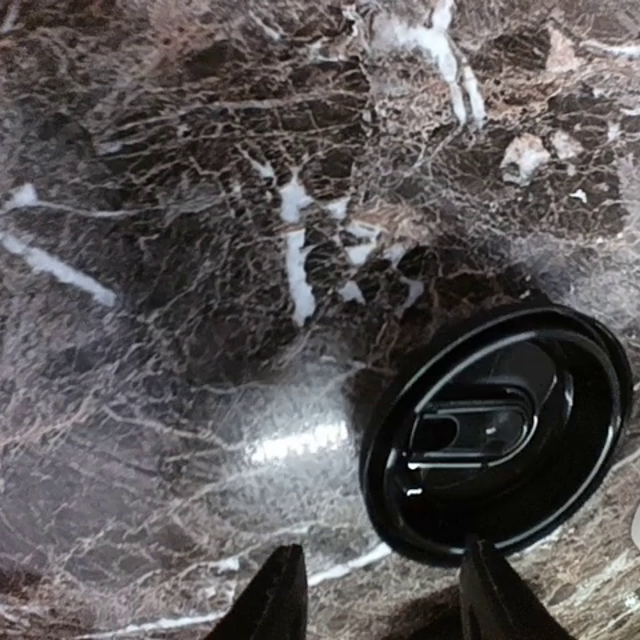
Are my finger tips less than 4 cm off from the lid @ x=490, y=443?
nope
